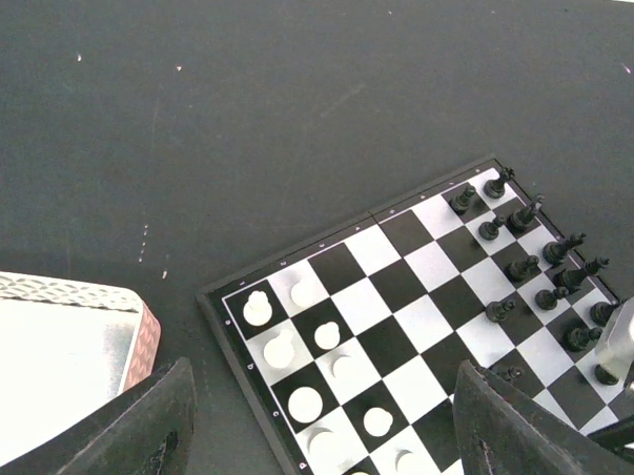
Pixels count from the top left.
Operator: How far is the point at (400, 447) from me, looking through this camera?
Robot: About 24.0 centimeters.
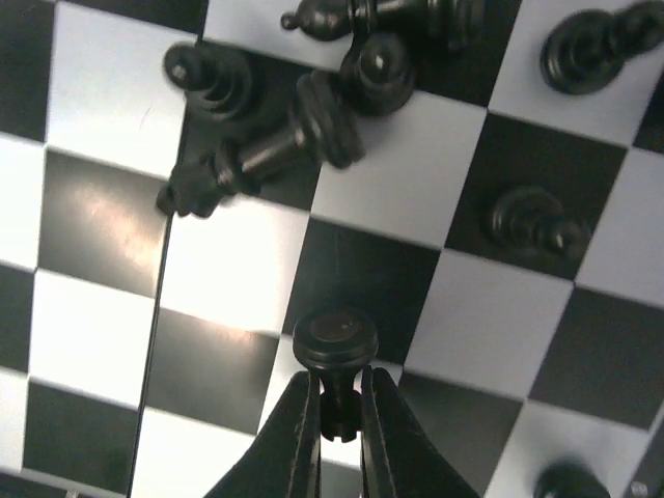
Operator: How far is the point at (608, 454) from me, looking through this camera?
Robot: About 10.2 centimeters.
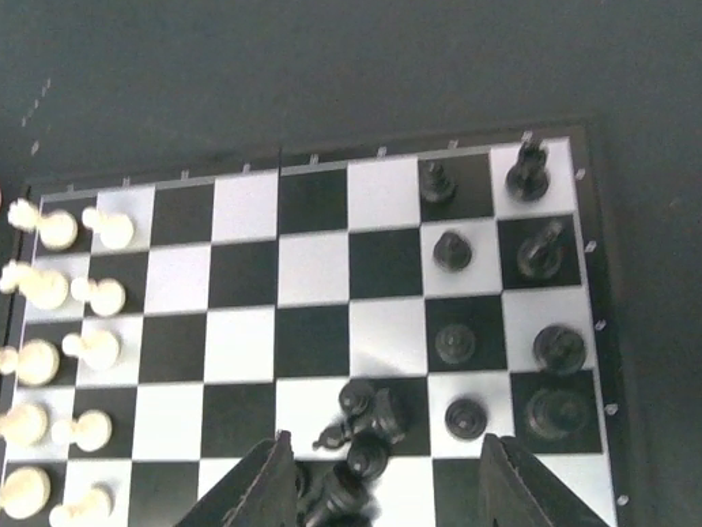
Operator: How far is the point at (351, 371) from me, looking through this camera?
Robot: About 21.7 centimeters.
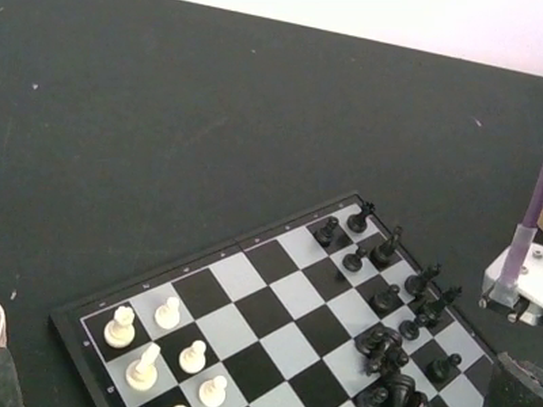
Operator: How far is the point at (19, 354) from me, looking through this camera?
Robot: About 30.8 centimeters.
